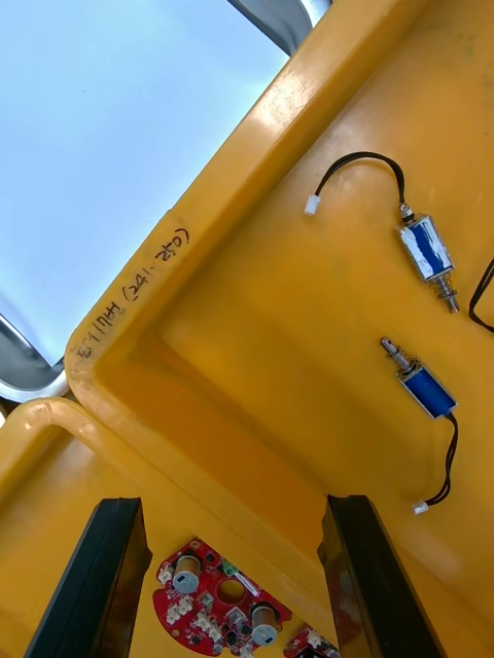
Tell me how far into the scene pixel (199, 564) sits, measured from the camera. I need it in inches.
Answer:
About 10.3 inches from the camera.
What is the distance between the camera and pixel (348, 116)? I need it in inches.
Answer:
It's 7.7 inches away.
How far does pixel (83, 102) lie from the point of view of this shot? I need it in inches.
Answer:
About 8.2 inches.
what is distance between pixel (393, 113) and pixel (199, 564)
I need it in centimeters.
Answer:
approx 28.5 centimeters
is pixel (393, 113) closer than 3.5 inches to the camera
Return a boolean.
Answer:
false
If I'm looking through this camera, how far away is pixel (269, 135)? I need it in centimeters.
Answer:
About 14.1 centimeters from the camera.
